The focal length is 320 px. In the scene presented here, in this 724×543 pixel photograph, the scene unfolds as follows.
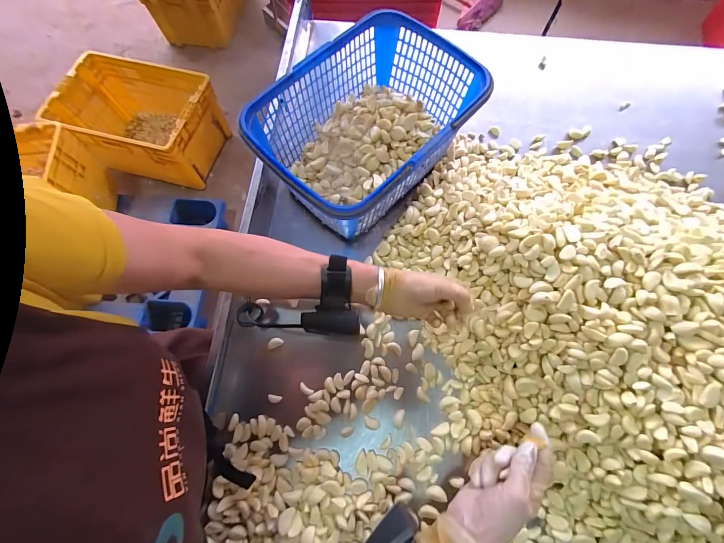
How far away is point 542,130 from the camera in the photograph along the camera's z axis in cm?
64.4

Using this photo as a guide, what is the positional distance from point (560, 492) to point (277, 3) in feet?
8.372

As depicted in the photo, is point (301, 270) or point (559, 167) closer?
point (301, 270)

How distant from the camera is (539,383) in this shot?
0.440 metres

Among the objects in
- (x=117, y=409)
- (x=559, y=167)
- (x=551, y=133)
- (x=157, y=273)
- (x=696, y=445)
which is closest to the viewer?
(x=117, y=409)

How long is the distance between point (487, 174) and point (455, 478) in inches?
19.36

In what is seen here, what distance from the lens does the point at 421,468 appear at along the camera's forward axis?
454 mm

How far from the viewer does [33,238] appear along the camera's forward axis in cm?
20.7

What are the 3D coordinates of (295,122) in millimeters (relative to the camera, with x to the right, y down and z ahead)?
(-110, -247, 535)

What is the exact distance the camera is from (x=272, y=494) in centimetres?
43.8

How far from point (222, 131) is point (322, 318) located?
5.207ft

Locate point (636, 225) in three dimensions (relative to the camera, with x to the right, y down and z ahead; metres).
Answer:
(0.383, -0.065, 0.452)

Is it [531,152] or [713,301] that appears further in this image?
[531,152]

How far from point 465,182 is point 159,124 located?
1.743 metres

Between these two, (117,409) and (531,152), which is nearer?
(117,409)

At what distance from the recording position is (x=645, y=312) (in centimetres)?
40.6

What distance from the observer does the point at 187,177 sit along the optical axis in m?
1.467

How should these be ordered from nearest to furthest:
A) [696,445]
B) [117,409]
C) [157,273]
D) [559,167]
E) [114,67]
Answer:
1. [117,409]
2. [157,273]
3. [696,445]
4. [559,167]
5. [114,67]

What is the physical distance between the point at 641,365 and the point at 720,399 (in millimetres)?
78

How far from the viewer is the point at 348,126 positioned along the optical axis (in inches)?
22.48

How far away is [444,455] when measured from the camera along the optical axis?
0.464 m

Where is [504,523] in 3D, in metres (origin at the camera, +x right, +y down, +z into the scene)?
(0.146, 0.257, 0.330)

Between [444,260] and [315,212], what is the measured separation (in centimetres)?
22.8
